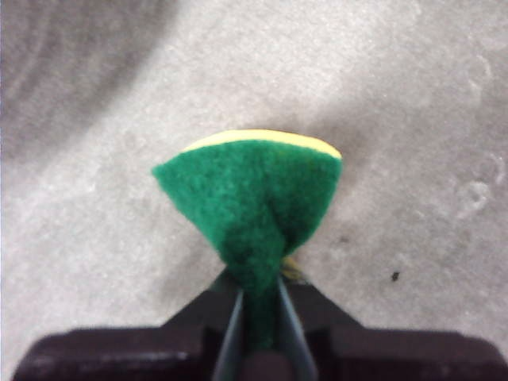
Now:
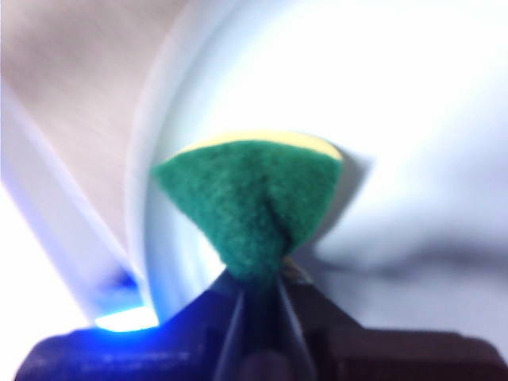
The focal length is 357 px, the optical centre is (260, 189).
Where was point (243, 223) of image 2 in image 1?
moved
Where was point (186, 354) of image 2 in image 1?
on the gripper
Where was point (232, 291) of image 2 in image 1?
on the gripper
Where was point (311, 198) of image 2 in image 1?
moved
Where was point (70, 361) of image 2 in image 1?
on the gripper
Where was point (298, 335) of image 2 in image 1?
on the gripper
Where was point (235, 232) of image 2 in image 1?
moved
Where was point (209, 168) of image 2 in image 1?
moved
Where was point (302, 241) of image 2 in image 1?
moved
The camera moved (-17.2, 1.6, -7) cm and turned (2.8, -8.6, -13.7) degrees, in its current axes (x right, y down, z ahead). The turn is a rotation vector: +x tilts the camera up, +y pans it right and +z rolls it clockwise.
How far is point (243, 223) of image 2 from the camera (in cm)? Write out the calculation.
In image 1: it moved, so can't triangulate
Estimated depth ≈ 11.6 cm
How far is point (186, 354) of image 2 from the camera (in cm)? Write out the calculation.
In image 1: it moves with the camera, so can't triangulate
Estimated depth ≈ 5.4 cm
